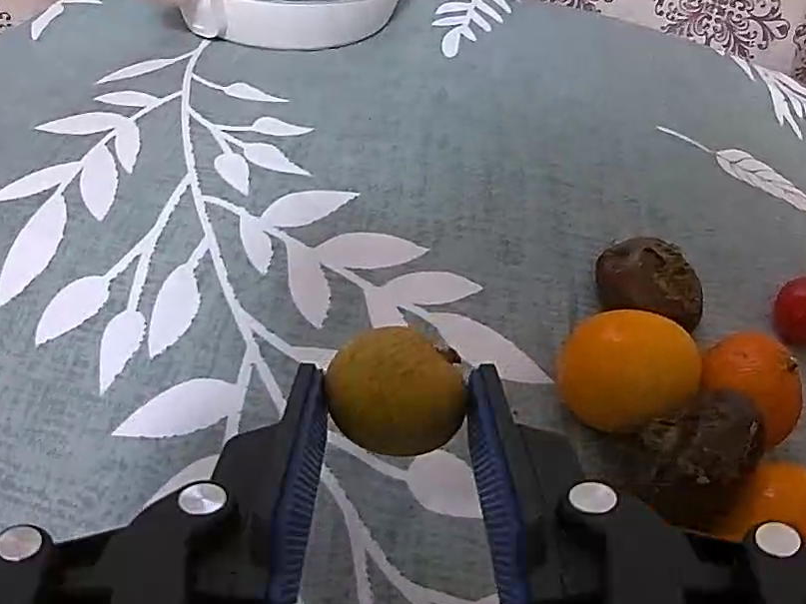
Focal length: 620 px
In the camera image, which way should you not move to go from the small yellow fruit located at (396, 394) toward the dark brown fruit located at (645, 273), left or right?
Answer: left
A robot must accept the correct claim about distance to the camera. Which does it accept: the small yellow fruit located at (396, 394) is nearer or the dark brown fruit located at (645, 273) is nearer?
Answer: the small yellow fruit is nearer
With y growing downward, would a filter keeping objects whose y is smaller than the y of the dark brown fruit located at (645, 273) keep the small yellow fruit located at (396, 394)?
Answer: no
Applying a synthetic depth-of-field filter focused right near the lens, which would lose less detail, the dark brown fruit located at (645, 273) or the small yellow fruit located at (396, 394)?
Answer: the small yellow fruit
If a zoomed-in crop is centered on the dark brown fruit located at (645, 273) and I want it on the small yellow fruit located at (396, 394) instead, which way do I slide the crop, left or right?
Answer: left
